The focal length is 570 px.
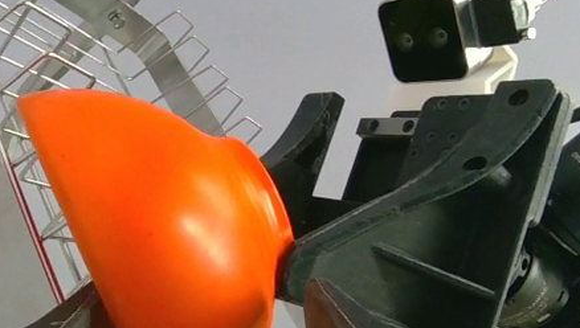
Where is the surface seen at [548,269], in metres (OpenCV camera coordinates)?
(0.124, 0.052, 0.289)

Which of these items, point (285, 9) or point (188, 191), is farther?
point (285, 9)

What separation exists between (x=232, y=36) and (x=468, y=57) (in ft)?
1.473

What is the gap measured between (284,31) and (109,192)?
1.909 ft

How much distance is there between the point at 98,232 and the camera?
0.398 ft

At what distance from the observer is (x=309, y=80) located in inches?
28.27

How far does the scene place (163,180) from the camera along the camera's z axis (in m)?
0.131

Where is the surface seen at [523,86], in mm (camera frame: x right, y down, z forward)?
(81, -27, 213)

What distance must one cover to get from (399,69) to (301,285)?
161 mm

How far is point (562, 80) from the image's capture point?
0.770 meters

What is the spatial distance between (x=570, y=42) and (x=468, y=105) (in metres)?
0.585

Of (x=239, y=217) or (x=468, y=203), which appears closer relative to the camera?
(x=239, y=217)

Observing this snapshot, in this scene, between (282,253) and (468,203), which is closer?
(282,253)

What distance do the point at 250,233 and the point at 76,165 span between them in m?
0.047

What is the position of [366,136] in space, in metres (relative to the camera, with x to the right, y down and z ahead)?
(0.036, -0.013, 0.287)

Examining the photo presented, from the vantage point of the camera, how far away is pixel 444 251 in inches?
7.77

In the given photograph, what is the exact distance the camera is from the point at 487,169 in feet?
0.633

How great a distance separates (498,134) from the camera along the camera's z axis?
7.98 inches

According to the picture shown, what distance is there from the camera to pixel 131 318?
4.78 inches

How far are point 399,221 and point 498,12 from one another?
12.3cm

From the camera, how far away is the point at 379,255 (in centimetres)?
17.7

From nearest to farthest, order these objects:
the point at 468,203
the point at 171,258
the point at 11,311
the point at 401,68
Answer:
1. the point at 171,258
2. the point at 11,311
3. the point at 468,203
4. the point at 401,68

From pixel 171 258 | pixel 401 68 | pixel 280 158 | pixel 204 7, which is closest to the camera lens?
pixel 171 258
